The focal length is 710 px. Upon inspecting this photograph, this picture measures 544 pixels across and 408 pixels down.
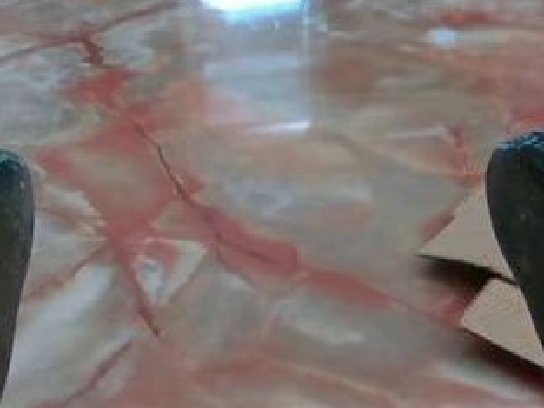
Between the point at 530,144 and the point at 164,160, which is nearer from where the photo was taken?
the point at 530,144

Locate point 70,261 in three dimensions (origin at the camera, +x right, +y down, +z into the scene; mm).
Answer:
(-83, 24, 283)

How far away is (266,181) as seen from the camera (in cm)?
33.6

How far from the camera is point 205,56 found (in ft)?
1.655

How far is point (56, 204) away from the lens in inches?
12.82

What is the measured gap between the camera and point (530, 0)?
577 mm

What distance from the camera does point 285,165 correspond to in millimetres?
349

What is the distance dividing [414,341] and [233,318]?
61 mm

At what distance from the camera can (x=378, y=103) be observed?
16.18 inches

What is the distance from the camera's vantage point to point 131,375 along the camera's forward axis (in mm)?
225

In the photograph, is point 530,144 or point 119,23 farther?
point 119,23

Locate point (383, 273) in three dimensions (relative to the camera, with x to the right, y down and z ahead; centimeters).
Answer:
(4.1, 2.6, 27.0)

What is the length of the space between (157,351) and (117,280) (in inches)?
1.80

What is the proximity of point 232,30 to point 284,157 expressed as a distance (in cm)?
23.2

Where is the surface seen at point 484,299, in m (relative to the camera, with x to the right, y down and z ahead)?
(0.069, 0.032, 0.242)

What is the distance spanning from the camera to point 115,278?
10.69 inches

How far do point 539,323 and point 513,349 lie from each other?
0.450 feet

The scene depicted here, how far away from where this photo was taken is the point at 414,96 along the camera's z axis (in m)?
0.418

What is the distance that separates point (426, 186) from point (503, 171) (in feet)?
0.739

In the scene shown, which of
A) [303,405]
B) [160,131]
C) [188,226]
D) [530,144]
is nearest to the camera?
[530,144]

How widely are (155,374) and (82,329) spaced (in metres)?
0.038

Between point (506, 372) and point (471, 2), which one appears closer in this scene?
point (506, 372)

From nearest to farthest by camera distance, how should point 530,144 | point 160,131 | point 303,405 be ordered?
point 530,144
point 303,405
point 160,131
